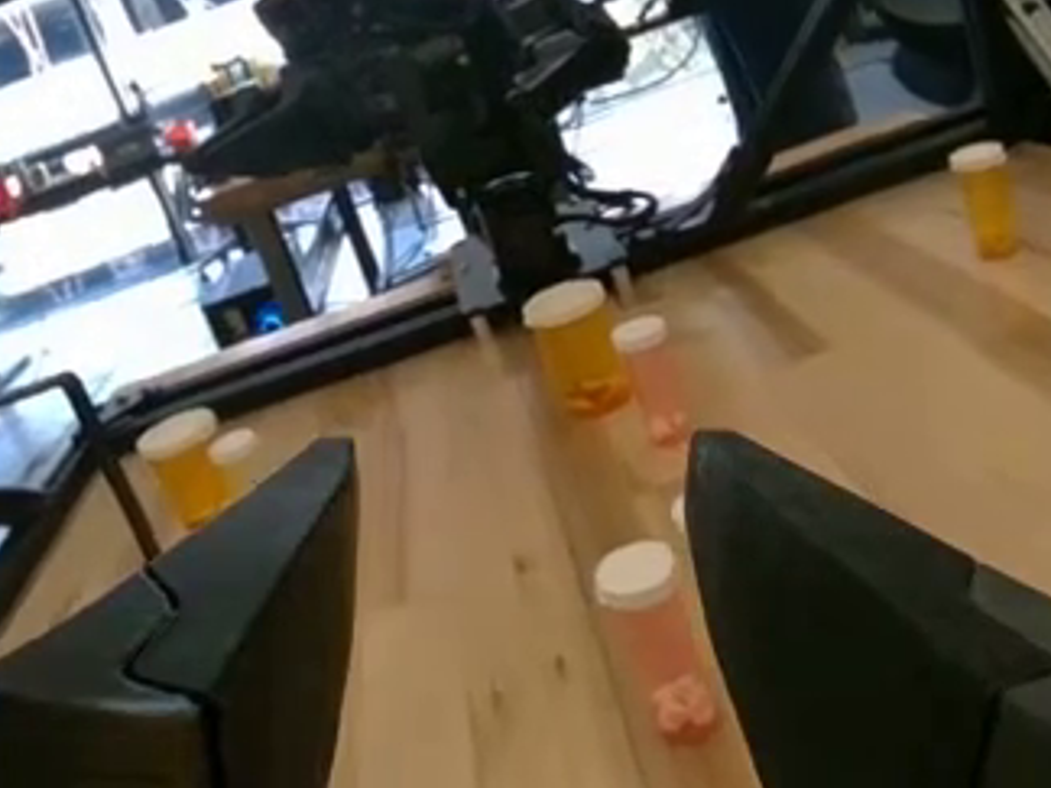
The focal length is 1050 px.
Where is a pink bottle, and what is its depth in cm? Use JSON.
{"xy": [640, 569], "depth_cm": 33.1}
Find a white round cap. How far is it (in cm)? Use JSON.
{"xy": [559, 306], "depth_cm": 57.4}
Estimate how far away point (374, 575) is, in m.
0.504
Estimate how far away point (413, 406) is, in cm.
68.6
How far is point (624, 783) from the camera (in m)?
0.332
